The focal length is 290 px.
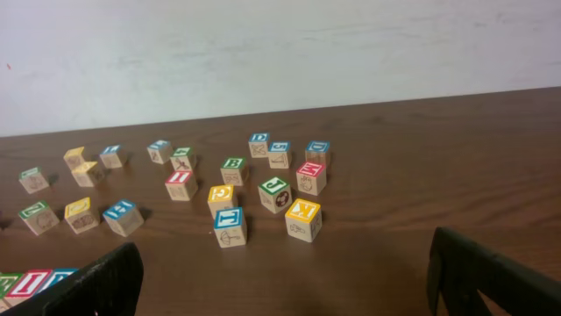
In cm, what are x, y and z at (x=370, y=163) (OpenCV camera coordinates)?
(13.5, 1.0, 41.6)

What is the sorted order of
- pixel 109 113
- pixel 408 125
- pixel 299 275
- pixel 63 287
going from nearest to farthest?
pixel 63 287, pixel 299 275, pixel 408 125, pixel 109 113

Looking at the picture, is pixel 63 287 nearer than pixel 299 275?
Yes

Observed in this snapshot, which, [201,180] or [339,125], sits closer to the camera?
[201,180]

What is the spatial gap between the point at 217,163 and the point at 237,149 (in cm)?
4.7

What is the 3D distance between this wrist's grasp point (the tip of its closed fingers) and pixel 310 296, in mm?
188

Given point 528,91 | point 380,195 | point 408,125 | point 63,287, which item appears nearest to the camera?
point 63,287

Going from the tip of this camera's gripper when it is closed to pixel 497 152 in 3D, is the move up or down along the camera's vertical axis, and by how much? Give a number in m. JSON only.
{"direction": "up", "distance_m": 0.041}

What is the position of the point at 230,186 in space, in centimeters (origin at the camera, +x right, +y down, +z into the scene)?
(-6.0, 3.8, 36.2)

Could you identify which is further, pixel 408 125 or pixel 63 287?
pixel 408 125

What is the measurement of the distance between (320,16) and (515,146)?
0.38 metres

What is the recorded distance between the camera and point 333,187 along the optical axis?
0.38 m

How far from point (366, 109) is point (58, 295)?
0.57m

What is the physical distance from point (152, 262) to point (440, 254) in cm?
30.8

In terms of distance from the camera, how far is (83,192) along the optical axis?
0.46 meters

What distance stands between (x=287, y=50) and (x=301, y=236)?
386 mm

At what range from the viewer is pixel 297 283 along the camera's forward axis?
0.879 ft

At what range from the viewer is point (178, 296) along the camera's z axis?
0.902ft

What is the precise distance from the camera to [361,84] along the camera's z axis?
58.0 centimetres

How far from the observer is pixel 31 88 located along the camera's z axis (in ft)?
2.17

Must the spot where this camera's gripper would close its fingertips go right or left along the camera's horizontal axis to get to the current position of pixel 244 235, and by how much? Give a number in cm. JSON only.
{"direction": "left", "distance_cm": 3.7}

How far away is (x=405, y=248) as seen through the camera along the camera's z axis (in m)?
0.28

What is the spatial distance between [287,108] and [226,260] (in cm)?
39.2

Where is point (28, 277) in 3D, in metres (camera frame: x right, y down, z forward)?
(-0.248, 0.121, 0.281)

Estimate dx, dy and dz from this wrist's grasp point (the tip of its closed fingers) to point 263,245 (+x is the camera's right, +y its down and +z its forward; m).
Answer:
(-0.016, 0.063, 0.220)

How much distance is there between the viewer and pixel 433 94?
57.6cm

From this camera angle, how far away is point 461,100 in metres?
0.55
